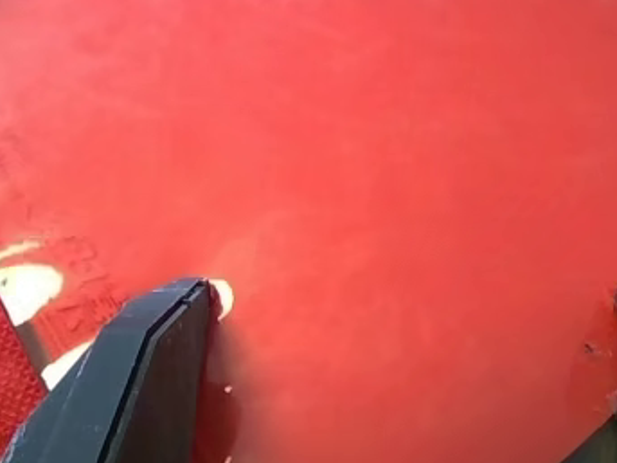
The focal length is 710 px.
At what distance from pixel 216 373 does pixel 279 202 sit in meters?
0.033

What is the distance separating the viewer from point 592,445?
11.3cm

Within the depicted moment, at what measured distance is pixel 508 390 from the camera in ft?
0.382

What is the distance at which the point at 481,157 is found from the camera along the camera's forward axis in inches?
5.32

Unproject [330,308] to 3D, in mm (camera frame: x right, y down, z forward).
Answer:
(4, 14, 123)

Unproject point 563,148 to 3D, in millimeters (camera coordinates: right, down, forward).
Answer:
(50, -16, 135)

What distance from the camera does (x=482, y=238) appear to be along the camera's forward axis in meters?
0.128

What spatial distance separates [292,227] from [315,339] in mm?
22

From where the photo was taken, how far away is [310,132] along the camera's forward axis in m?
0.138

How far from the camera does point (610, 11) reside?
0.491ft

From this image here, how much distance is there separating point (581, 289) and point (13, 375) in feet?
0.316

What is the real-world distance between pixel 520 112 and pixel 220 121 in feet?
0.193

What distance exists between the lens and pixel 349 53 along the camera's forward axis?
14.5 centimetres

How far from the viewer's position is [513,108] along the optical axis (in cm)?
14.0

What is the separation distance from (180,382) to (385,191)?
0.178 ft

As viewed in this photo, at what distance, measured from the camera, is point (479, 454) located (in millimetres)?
113

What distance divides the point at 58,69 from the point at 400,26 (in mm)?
68

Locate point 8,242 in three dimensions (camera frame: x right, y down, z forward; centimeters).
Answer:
(-5.2, 0.2, 12.7)
